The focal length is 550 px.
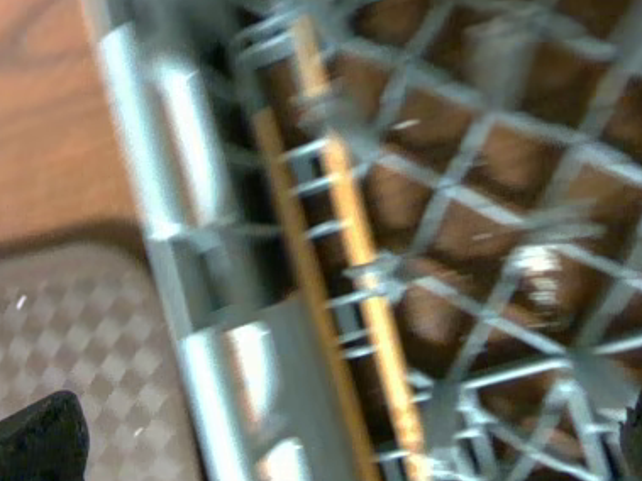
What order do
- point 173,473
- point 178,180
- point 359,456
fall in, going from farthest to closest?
point 173,473 → point 359,456 → point 178,180

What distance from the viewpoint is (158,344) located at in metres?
0.272

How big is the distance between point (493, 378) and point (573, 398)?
3.1 cm

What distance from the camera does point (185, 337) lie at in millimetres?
160

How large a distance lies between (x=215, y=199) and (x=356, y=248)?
0.201 ft

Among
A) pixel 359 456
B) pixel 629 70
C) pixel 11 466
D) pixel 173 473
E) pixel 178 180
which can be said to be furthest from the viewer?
pixel 173 473

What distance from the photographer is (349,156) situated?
22.3 centimetres

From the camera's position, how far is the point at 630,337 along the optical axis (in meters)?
0.204

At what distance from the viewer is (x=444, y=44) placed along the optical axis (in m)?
0.235

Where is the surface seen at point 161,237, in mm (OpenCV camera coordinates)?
(-46, -1, 162)

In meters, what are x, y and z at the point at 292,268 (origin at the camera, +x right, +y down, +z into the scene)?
(-0.012, 0.012, 0.231)

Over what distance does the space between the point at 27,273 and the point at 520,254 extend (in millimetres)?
245

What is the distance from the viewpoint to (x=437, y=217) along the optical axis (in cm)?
23.6

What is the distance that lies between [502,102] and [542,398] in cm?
12.2

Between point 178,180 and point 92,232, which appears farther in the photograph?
point 92,232

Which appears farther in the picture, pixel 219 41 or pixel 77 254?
pixel 77 254

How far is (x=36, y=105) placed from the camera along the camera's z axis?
0.295 meters

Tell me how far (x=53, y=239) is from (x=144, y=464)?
0.406 ft

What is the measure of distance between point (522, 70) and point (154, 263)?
0.191 metres

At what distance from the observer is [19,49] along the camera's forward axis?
0.980 feet

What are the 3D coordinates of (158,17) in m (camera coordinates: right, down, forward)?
(-0.056, -0.077, 0.192)

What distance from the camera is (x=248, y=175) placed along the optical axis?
227 millimetres

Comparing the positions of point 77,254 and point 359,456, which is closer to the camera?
point 359,456
